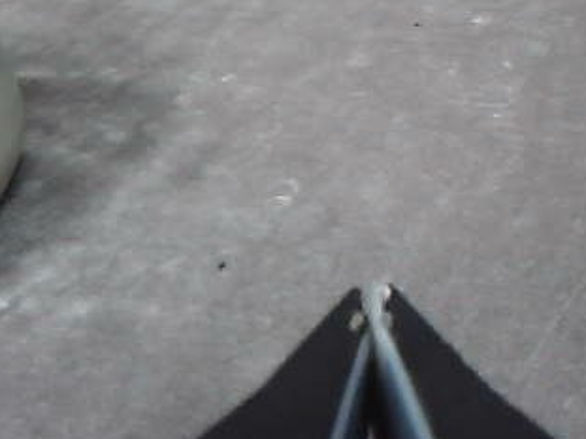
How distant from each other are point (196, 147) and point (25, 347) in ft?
0.45

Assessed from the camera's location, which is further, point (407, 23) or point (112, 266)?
point (407, 23)

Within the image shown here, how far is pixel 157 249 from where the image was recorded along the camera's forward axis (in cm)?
36.3

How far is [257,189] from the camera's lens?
0.39 m

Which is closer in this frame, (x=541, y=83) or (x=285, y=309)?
(x=285, y=309)

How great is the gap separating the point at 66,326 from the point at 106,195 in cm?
8.5

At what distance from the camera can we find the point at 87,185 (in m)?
0.41

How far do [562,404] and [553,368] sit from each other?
1.5cm

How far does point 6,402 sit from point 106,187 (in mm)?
126

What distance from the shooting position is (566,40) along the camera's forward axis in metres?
0.47

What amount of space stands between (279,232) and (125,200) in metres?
0.08

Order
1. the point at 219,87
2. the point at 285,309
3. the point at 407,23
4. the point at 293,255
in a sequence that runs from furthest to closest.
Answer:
1. the point at 407,23
2. the point at 219,87
3. the point at 293,255
4. the point at 285,309

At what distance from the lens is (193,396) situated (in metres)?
0.30

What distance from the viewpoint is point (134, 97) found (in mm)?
477

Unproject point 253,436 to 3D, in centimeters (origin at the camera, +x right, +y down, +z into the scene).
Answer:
(-0.4, 2.1, 8.8)

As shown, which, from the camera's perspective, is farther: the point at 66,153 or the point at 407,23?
the point at 407,23

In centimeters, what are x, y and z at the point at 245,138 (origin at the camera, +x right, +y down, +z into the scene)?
(-2.4, -4.1, 42.6)

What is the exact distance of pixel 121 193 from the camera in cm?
40.0

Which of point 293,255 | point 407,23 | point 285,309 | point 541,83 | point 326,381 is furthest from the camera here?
point 407,23

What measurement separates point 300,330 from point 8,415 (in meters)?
0.10

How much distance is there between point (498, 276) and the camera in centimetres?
32.0

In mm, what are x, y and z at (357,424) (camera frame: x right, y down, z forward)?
(8, 26, 111)

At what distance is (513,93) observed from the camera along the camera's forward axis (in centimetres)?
42.9
